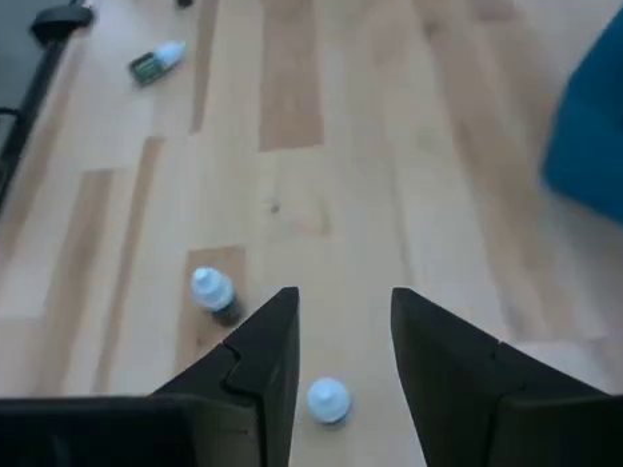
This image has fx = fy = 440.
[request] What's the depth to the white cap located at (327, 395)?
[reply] Maybe 0.173 metres.
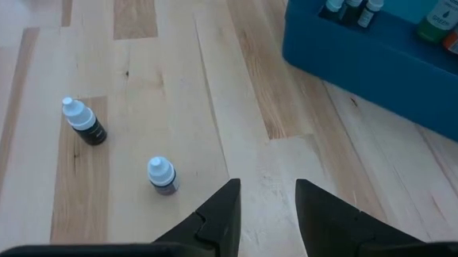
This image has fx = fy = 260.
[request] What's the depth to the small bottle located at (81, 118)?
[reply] Maybe 0.185 metres.
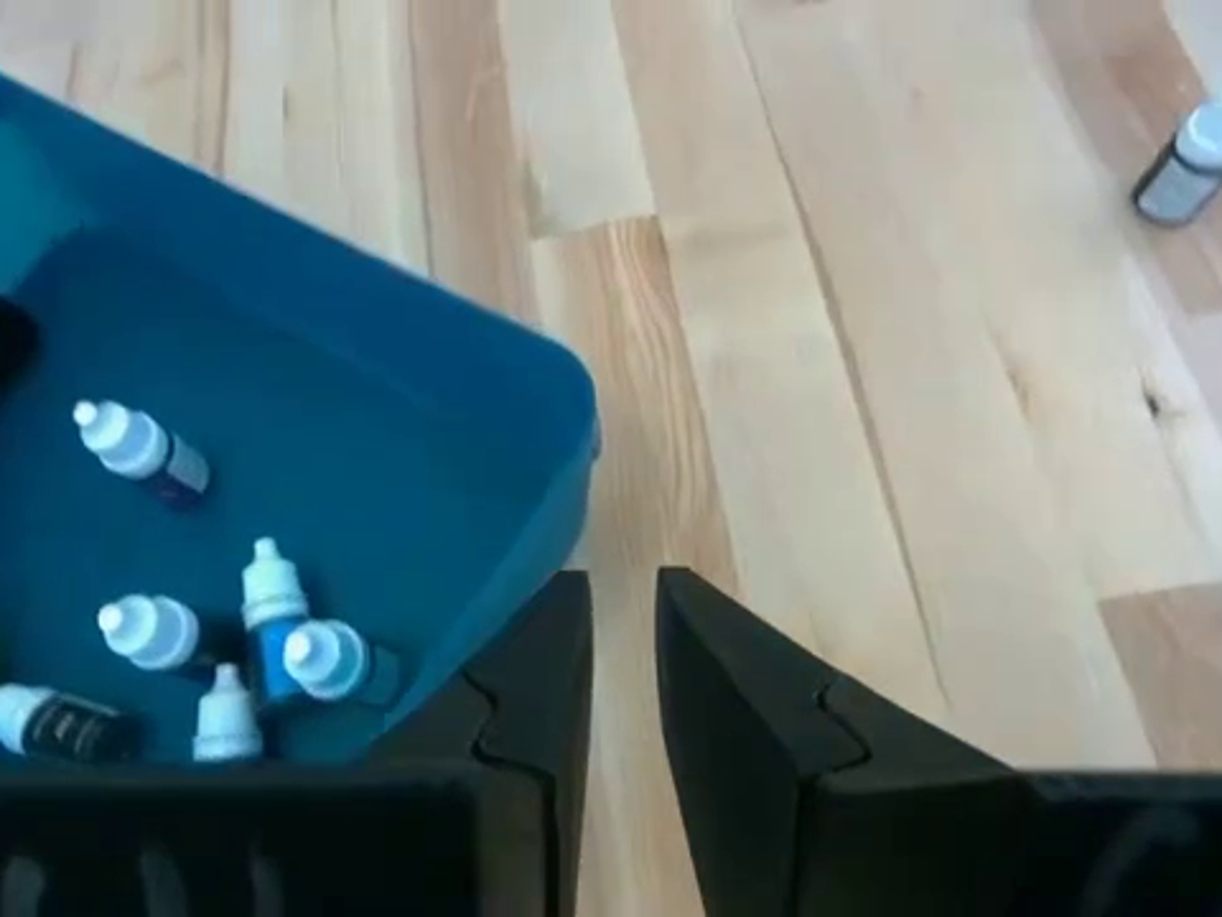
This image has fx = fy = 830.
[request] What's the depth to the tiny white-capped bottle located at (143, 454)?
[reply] Maybe 0.229 metres.
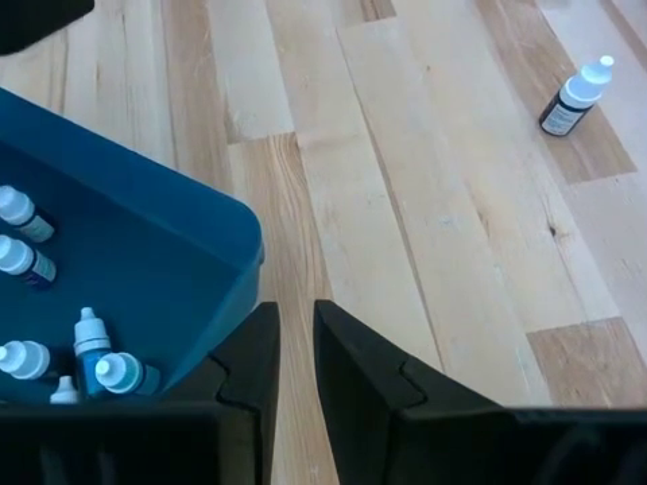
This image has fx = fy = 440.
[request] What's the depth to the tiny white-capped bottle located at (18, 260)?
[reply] Maybe 0.223 metres.
